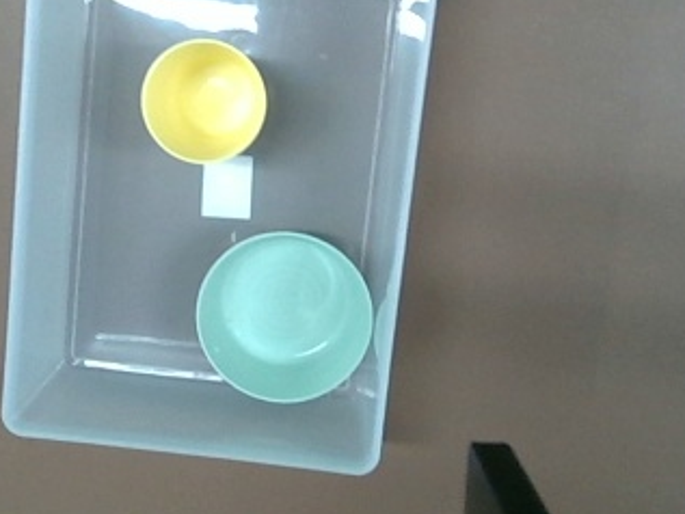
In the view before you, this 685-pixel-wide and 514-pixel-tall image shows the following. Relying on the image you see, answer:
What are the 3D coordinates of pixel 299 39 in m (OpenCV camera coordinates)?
(-0.031, -0.154, 0.582)

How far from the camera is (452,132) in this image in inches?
23.63

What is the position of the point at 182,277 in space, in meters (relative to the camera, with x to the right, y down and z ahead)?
(-0.119, 0.015, 0.617)

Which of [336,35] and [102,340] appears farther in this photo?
[102,340]

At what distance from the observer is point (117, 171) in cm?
59.8

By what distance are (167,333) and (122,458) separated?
10.6 centimetres

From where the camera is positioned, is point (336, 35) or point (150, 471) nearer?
point (336, 35)

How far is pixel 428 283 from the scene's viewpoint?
0.624 metres

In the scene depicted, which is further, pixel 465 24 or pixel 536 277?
pixel 536 277

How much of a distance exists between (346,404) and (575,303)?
18.2 cm

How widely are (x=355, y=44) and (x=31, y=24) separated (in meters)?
0.223

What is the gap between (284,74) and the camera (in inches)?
23.12

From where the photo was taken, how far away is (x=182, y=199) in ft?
1.983

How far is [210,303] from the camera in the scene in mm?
608

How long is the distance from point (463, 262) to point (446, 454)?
0.148m

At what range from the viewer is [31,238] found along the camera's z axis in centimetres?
51.8

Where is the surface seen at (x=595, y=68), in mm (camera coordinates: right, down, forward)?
(177, -134, 593)

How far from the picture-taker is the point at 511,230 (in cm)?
61.7

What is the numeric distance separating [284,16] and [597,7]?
0.718ft

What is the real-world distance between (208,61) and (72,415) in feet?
0.809

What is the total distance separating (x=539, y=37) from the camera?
587 mm
